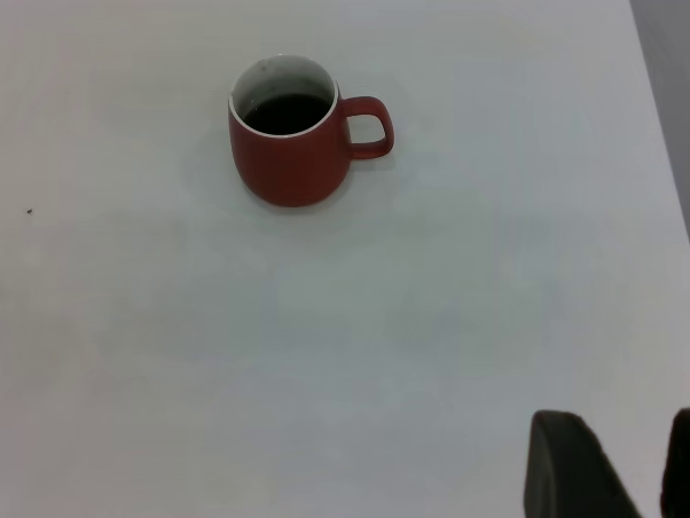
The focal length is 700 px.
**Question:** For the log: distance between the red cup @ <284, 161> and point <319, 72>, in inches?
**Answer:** Looks like 2.8 inches.

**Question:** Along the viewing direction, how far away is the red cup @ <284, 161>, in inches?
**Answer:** The camera is 20.1 inches from the red cup @ <284, 161>.

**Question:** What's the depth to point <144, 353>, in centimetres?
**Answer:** Point <144, 353> sits about 50.7 centimetres away.

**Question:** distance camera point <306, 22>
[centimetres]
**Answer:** 67.4 centimetres from the camera.

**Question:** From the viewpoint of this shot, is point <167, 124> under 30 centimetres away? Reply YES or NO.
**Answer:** NO

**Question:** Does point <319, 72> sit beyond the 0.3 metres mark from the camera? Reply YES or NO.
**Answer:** YES

